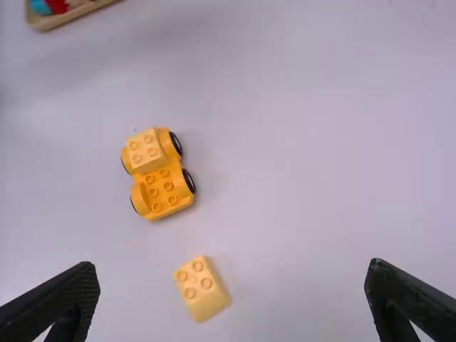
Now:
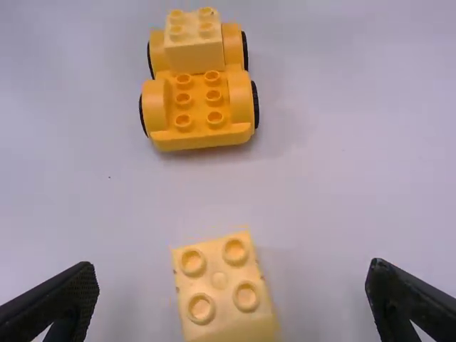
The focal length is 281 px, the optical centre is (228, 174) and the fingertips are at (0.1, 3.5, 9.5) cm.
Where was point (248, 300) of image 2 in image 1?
[207, 284]
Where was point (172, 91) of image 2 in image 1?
[145, 188]
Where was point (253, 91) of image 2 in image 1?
[185, 177]
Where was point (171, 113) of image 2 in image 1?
[149, 203]
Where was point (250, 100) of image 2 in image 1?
[185, 185]
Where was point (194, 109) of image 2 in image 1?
[159, 196]
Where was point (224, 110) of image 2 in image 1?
[174, 193]
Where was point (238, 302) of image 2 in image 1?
[203, 286]
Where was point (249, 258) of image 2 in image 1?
[204, 267]
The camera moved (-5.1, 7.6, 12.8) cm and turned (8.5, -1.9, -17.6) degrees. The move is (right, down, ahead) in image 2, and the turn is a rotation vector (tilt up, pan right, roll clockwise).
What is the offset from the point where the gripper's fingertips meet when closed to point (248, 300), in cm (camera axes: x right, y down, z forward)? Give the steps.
Match in image 1: (207, 284)
Lens distortion: small
Corrected for the turn = (207, 284) rotated by (-8.5, 1.9, 17.6) degrees = (174, 323)
Shift in x = 174 - 248 = -74 px
Pixels from centre = 174 - 228 = -54 px
Depth = (focal length * move right - pixels from centre * move ahead) / shift = (281 * (-5.1) - (-54) * 12.8) / (-74) = (-1433.1 - (-691.2)) / (-74) = -741.9 / (-74) = 10.0 cm
Right of the camera = (x - centre x) * depth / focal length = (248 - 228) * 10.0 / 281 = 0.7 cm
Down from the camera = (y - centre y) * depth / focal length = (300 - 174) * 10.0 / 281 = 4.5 cm
From the fingertips = (right, down, depth) - fingertips = (0.7, 4.5, 10.0) - (0.1, 3.5, 9.5) = (0.6, 1.0, 0.5) cm
Between the fingers? maybe
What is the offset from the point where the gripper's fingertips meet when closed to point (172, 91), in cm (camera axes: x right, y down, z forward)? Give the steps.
Match in image 1: (145, 188)
Lens distortion: small
Corrected for the turn = (145, 188) rotated by (-8.5, 1.9, 17.6) degrees = (147, 205)
Shift in y = 205 - 91 = 114 px
Pixels from centre = 205 - 174 = 31 px
Depth = (focal length * move down - pixels from centre * move ahead) / shift = (281 * 7.6 - 31 * 12.8) / 114 = (2135.6 - 396.8) / 114 = 1738.8 / 114 = 15.3 cm
Right of the camera = (x - centre x) * depth / focal length = (172 - 228) * 15.3 / 281 = -3.0 cm
Down from the camera = (y - centre y) * depth / focal length = (91 - 174) * 15.3 / 281 = -4.5 cm
From the fingertips = (right, down, depth) - fingertips = (-3.0, -4.5, 15.3) - (0.1, 3.5, 9.5) = (-3.1, -8.0, 5.8) cm
Between the fingers? no
